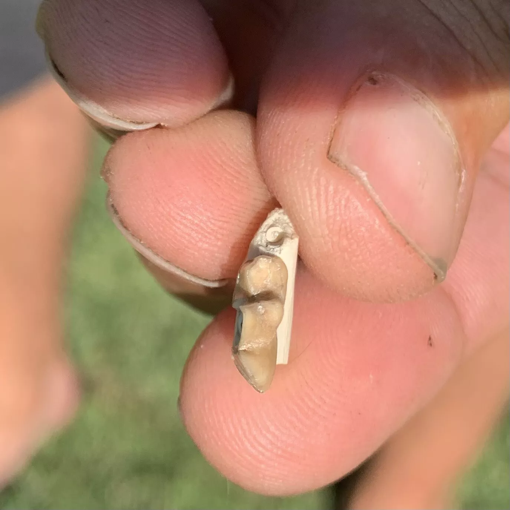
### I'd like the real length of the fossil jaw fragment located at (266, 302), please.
1.4 centimeters

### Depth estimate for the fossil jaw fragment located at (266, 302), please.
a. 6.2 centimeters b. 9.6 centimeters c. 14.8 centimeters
a

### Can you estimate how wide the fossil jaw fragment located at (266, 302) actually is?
0.5 centimeters

